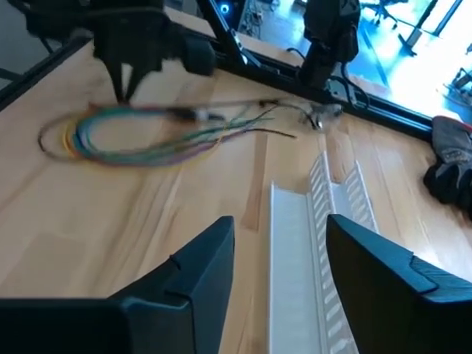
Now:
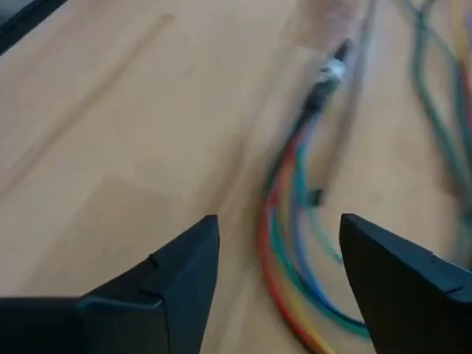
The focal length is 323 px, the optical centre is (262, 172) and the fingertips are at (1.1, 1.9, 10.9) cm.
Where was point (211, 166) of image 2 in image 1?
[109, 223]
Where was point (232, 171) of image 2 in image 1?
[123, 225]
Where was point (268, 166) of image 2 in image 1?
[143, 220]
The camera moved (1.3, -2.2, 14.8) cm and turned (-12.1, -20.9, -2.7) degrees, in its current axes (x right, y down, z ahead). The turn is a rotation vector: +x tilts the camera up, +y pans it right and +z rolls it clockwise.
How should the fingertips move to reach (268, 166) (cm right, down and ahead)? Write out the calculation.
Match in image 1: (143, 220)
Lens distortion: small
Corrected for the turn = (143, 220) rotated by (12.1, 20.9, 2.7) degrees = (266, 147)
Parallax in y = 147 - 166 = -19 px
Pixels from centre = 147 - 172 = -25 px
Depth = (focal length × move down - pixels from centre × move ahead) / parallax = (323 × (-2.2) - (-25) × 14.8) / (-19) = (-710.6 - (-370)) / (-19) = -340.6 / (-19) = 17.9 cm
Right of the camera = (x - centre x) × depth / focal length = (268 - 262) × 17.9 / 323 = 0.3 cm
Down from the camera = (y - centre y) × depth / focal length = (166 - 172) × 17.9 / 323 = -0.3 cm
From the fingertips = (right, down, depth) - fingertips = (0.3, -0.3, 17.9) - (1.1, 1.9, 10.9) = (-0.8, -2.2, 7.0) cm
If I closed now, would that point be between the fingertips? no
